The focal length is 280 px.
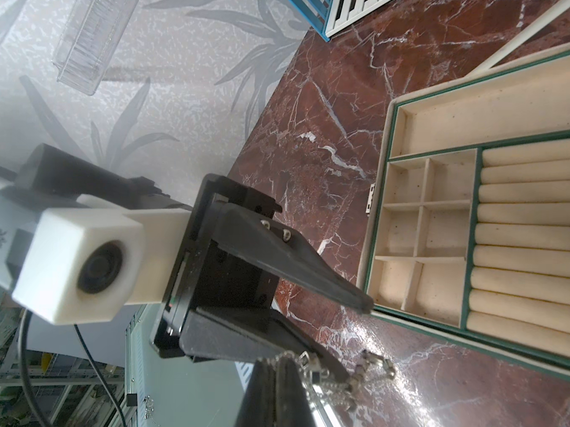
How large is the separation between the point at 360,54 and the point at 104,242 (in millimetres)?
514

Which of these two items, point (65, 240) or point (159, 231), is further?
point (159, 231)

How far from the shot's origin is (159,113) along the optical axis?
66.5cm

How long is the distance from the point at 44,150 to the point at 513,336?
32.1cm

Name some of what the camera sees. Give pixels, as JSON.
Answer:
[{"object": "jewelry chain", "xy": [382, 363]}, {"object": "ring rolls", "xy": [530, 234]}]

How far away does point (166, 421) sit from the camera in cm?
58.6

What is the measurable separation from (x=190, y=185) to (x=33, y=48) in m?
0.41

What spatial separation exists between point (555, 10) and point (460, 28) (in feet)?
0.61

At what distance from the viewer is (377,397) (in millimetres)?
308

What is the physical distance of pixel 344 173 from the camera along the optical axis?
1.438 ft

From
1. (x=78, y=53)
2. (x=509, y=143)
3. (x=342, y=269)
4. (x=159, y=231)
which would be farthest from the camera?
(x=78, y=53)

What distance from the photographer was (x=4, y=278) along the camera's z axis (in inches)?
3.35

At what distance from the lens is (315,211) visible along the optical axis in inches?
18.01

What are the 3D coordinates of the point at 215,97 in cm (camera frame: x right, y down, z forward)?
(-17.5, -27.3, 70.1)

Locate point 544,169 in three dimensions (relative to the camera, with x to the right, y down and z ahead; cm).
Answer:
(19.2, -3.1, 21.9)

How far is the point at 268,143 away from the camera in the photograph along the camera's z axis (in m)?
0.63

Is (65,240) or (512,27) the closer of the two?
(65,240)

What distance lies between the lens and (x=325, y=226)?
0.43 metres
